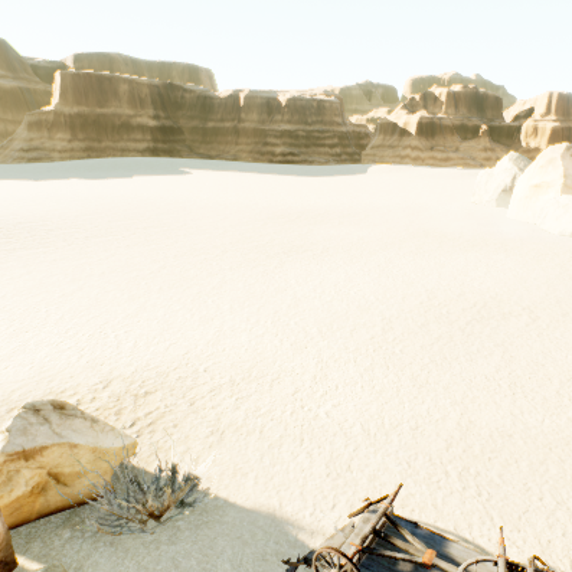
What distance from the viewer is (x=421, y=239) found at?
26535 millimetres

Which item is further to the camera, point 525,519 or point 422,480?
point 422,480

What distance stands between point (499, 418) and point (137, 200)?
38873mm

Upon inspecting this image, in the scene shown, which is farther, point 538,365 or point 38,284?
point 38,284

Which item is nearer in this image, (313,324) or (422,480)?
(422,480)

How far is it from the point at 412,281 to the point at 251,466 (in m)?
12.4

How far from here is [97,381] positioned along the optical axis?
461 inches

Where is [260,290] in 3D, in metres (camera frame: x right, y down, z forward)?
(-0.87, 0.19, 18.06)

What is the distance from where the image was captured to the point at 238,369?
470 inches

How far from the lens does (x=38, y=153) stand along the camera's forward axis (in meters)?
82.1

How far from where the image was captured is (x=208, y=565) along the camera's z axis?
6472 mm

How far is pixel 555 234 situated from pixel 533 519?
85.3ft

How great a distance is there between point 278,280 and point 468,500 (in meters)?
13.1

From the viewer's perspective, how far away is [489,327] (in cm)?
1386

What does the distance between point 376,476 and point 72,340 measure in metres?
9.91

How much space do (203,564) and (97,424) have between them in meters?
2.87

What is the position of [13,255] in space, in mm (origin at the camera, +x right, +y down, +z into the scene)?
(-12537, -1368, 23925)

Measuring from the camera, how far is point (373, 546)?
591cm

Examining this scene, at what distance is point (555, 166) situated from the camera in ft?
101

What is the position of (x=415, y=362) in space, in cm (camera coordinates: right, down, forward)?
(350, 204, 1186)

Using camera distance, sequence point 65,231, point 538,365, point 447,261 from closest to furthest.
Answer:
point 538,365 → point 447,261 → point 65,231

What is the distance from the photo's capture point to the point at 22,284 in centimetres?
1942

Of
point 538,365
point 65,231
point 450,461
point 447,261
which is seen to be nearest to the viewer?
point 450,461
